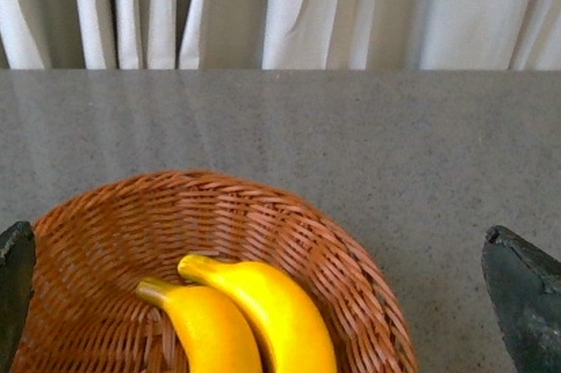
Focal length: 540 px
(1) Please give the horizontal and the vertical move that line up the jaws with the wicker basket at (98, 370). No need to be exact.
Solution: 8 cm left and 22 cm down in the end effector's frame.
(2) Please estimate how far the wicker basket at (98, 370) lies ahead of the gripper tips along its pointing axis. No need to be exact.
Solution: About 13 cm.
